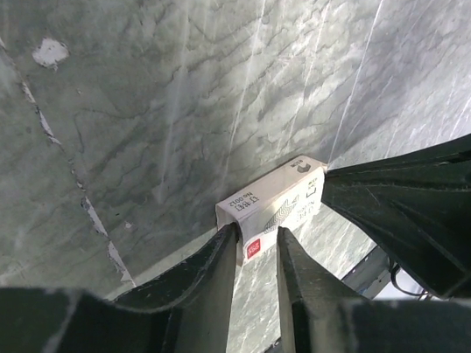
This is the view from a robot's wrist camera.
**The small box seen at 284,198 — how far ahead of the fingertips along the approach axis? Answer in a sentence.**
Counting only the direction the gripper points, the small box seen at 284,198 is ahead of the jaw tips by 15 millimeters.

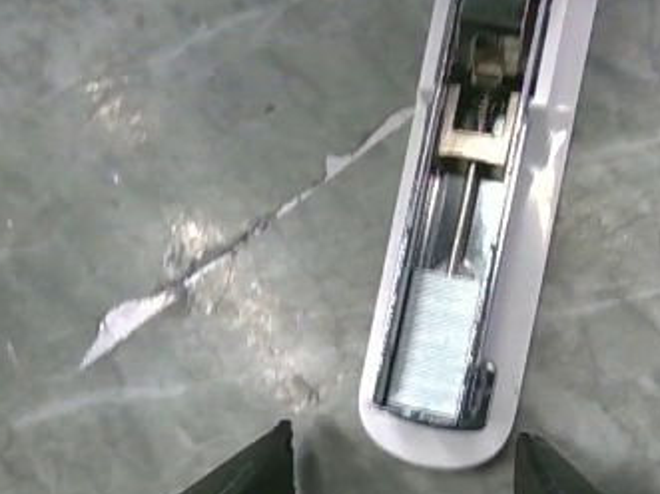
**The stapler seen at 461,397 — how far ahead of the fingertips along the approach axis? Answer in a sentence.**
Counting only the direction the gripper points, the stapler seen at 461,397 is ahead of the jaw tips by 7 millimeters.

